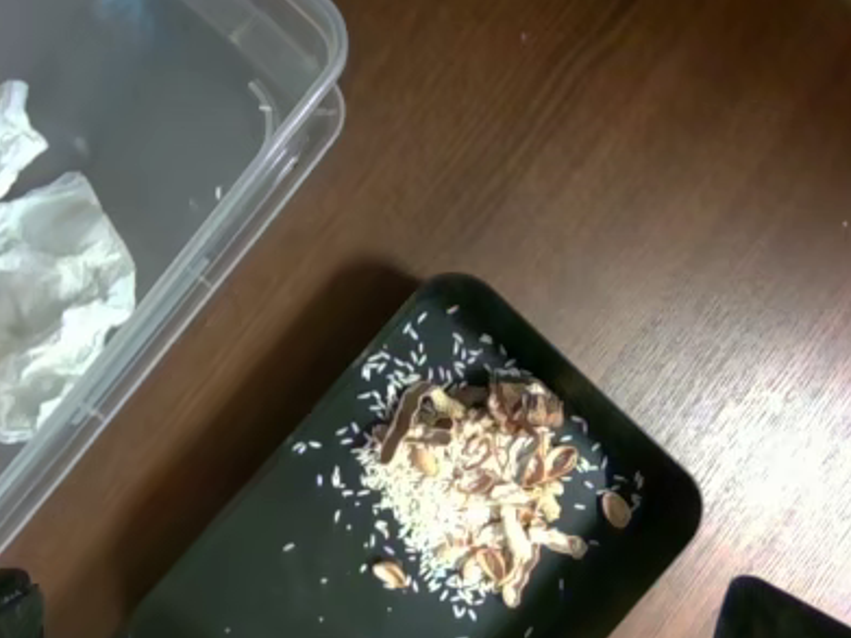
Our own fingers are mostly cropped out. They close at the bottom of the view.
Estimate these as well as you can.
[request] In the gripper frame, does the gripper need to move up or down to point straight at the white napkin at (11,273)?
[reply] Down.
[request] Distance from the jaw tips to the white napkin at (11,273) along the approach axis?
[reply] 23.7 centimeters.
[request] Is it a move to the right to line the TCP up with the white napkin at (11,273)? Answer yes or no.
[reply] No.
